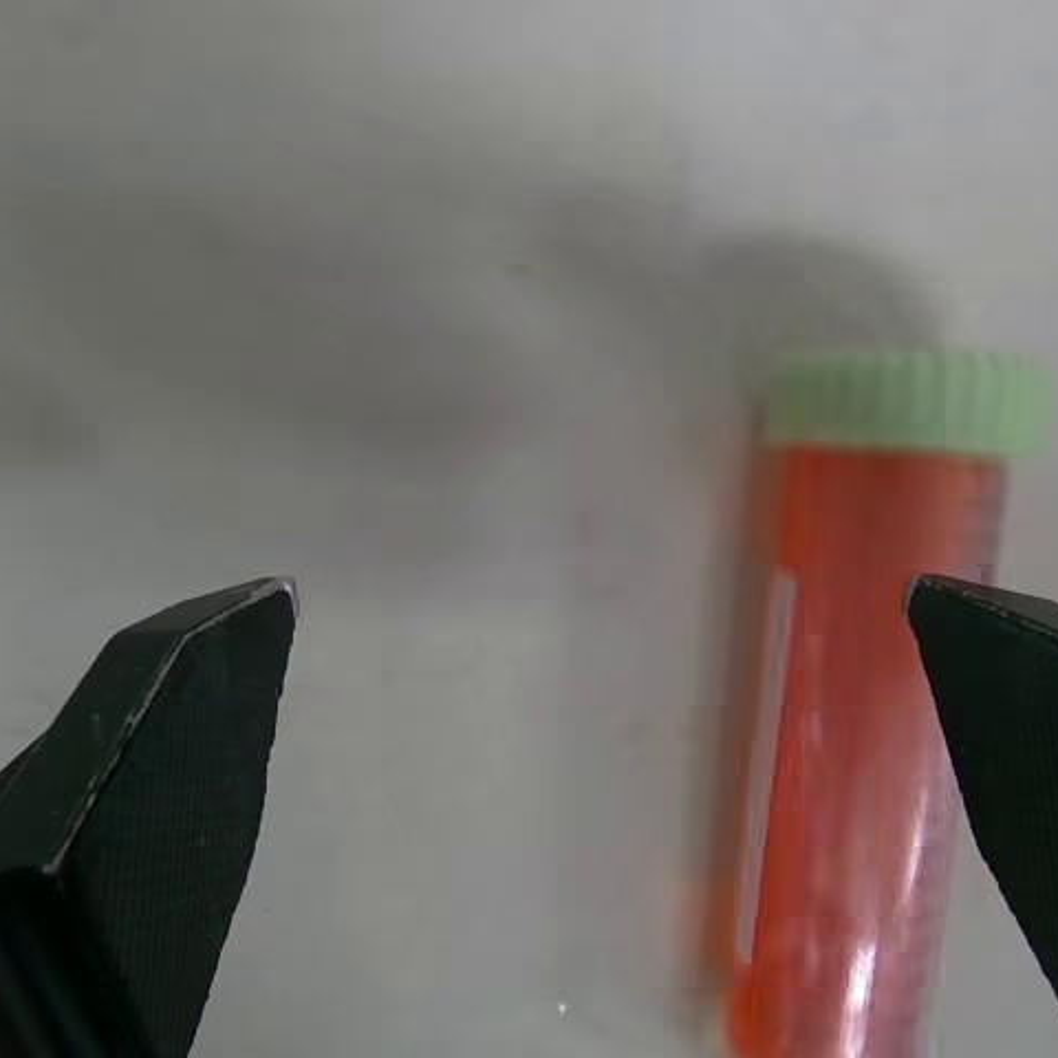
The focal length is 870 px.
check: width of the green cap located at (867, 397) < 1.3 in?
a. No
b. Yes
b.
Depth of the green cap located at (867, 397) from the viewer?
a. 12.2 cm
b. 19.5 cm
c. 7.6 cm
a.
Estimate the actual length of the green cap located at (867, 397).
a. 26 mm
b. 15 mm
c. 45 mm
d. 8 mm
c.
